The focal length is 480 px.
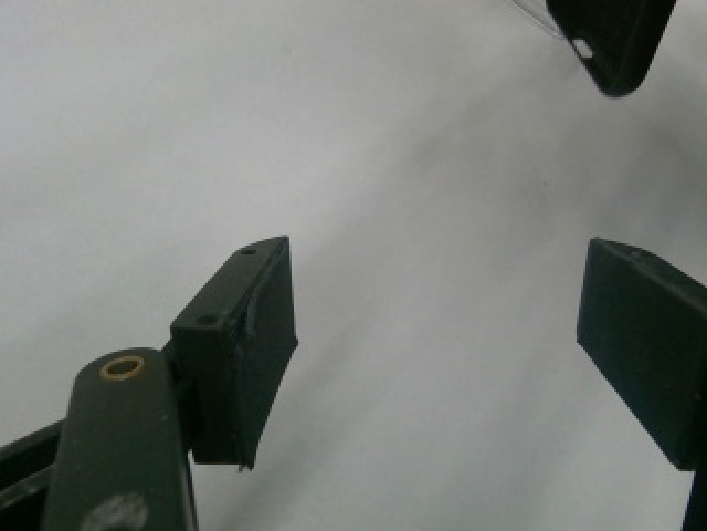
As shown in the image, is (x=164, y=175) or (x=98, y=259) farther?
(x=164, y=175)

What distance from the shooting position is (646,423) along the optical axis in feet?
0.268

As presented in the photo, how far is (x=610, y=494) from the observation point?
16.7 centimetres

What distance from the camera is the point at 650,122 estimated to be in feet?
0.941

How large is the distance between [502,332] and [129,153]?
15.6cm

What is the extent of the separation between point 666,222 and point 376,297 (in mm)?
178

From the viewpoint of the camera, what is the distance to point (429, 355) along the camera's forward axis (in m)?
0.174

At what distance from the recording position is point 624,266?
8.9cm

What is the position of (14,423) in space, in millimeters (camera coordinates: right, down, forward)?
(-90, 42, 133)

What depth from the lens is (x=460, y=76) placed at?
25.4 centimetres

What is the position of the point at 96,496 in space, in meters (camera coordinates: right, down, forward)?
(-0.026, 0.023, 0.050)

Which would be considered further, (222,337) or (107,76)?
(107,76)

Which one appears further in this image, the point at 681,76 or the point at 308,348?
the point at 681,76

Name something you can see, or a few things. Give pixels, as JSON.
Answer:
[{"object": "case", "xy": [610, 38]}]

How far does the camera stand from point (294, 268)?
17.6 centimetres

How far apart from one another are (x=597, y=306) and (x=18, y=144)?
18.7cm

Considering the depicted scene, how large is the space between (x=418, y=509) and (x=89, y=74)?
198mm

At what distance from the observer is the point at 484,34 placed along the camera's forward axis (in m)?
0.280
